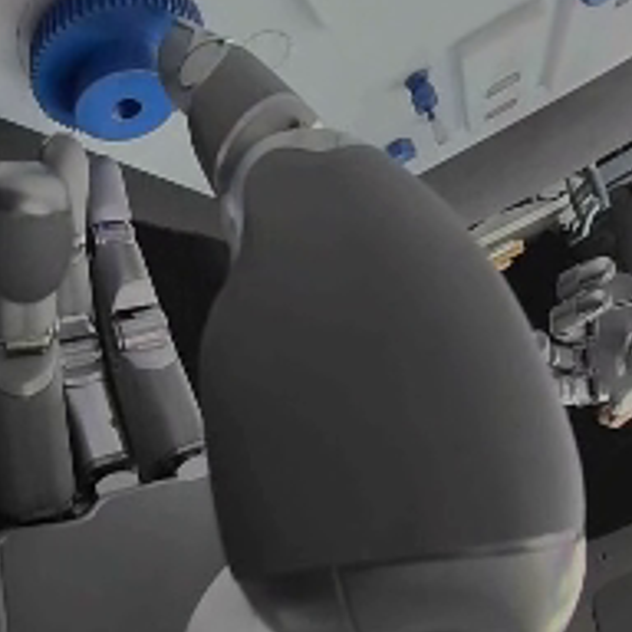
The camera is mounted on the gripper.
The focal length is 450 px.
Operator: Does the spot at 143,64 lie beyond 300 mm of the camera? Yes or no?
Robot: No.
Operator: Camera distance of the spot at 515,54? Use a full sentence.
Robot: In camera coordinates, the spot at 515,54 has a depth of 215 mm.
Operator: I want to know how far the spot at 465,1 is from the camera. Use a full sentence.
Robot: Seen from the camera, the spot at 465,1 lies at a depth of 169 mm.
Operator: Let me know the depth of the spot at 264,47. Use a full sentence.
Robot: By my estimate, the spot at 264,47 is 151 mm from the camera.
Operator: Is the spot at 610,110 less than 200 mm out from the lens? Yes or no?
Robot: No.
